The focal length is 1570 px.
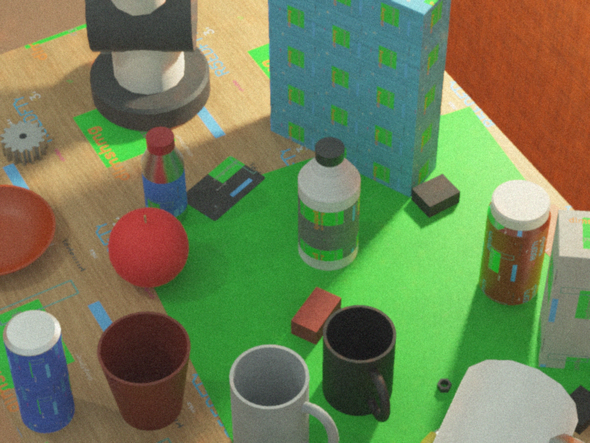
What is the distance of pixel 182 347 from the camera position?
151.8 centimetres

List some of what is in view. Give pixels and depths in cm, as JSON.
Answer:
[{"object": "cup", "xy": [146, 361], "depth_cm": 156.1}, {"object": "bottle", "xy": [164, 173], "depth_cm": 165.6}]

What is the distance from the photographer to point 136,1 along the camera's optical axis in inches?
66.55

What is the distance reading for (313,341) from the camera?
1608 mm

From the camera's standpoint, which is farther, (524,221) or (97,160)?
(97,160)

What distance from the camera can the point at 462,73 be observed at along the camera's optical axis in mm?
2337

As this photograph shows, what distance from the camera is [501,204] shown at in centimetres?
156.0

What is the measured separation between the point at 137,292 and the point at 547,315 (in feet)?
1.415

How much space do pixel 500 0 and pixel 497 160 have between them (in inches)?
17.43

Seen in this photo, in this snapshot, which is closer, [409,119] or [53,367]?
[53,367]

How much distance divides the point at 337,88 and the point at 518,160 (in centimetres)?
23.8

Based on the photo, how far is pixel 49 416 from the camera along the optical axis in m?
1.515

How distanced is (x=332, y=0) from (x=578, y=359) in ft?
1.446

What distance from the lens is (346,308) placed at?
5.021ft

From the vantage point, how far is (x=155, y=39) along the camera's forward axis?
1.732 meters

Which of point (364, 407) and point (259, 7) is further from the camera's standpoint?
point (259, 7)

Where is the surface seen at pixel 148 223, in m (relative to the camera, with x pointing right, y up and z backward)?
(-0.151, -0.002, -1.618)

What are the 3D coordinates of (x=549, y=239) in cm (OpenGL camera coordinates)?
(27.5, -2.0, -170.3)
